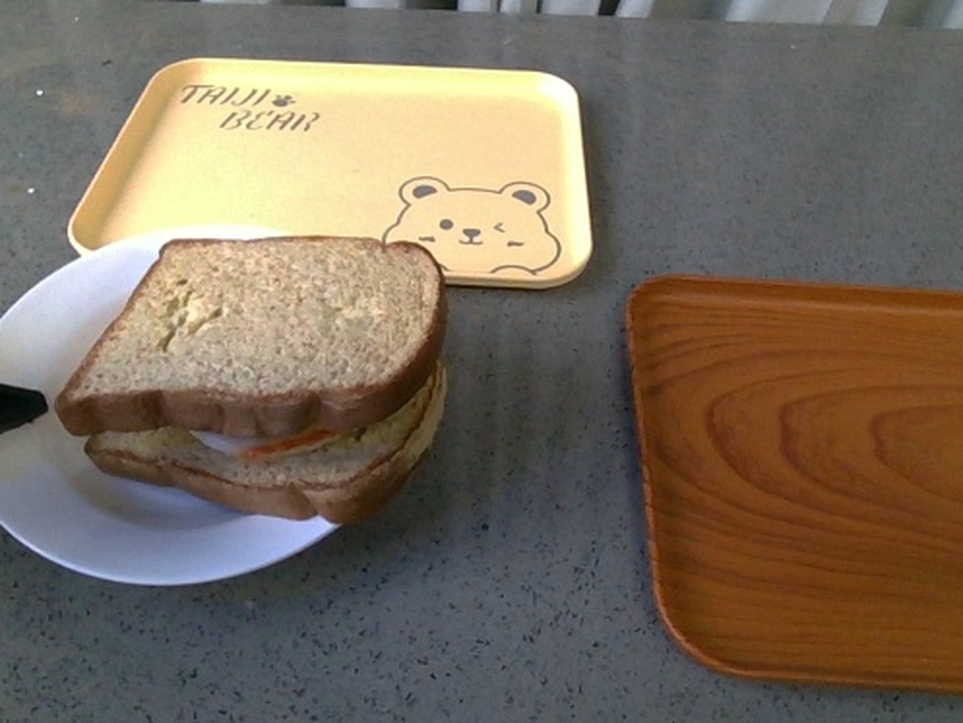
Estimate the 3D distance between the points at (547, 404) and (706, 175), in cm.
23.1
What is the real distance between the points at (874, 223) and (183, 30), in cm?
54.9
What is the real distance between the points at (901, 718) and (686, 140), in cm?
38.9
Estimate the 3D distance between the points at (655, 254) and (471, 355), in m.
0.141
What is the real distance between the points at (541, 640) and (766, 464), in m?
0.144
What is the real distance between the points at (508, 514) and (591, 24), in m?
0.484
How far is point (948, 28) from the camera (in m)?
0.655
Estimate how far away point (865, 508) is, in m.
0.354
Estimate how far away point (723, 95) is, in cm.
57.8
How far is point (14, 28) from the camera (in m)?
0.627
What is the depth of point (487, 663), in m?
0.303
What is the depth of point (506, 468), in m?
0.363
